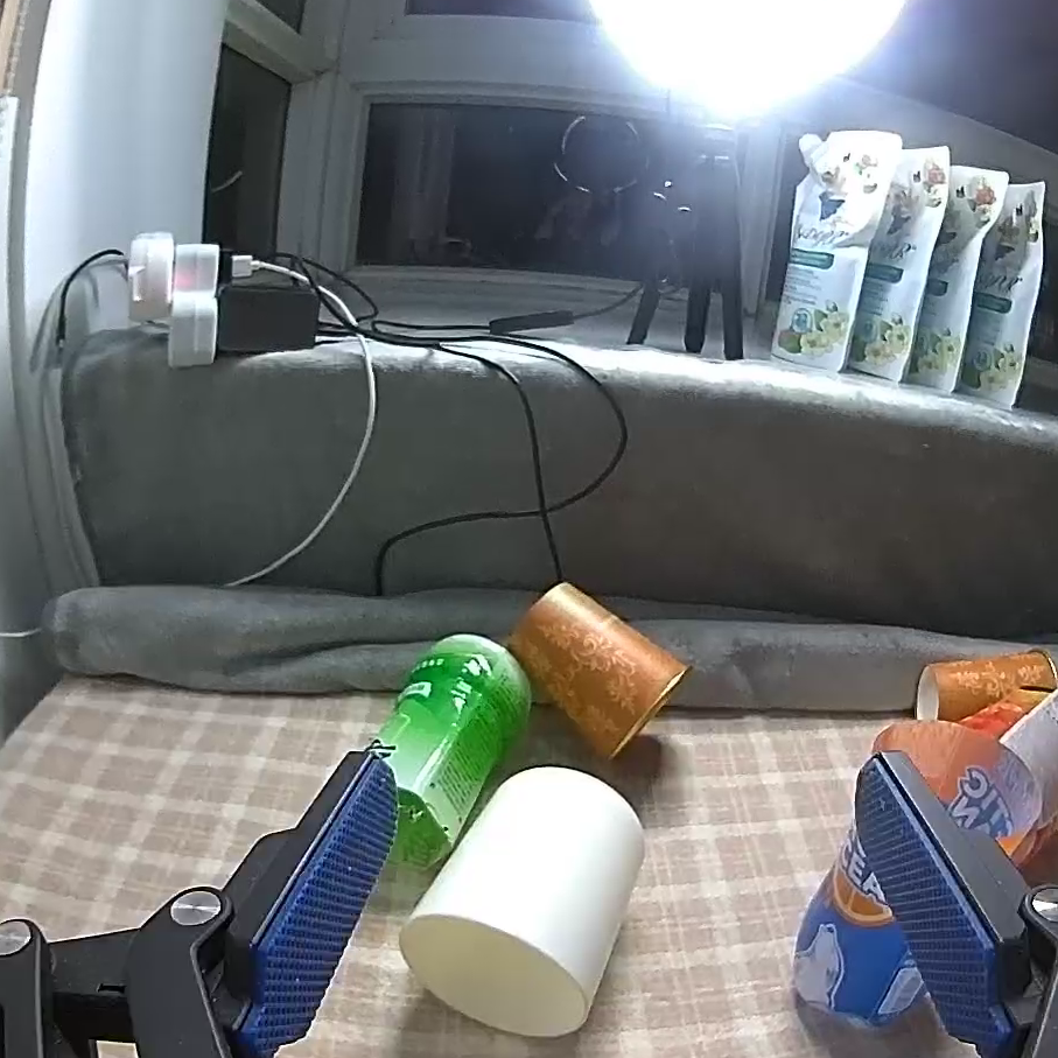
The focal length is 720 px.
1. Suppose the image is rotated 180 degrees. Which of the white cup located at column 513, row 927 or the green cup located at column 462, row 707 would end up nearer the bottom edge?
The green cup.
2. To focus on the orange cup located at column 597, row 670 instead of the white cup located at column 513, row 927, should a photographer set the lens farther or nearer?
Farther.
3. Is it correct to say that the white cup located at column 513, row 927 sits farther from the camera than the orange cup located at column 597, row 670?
No.
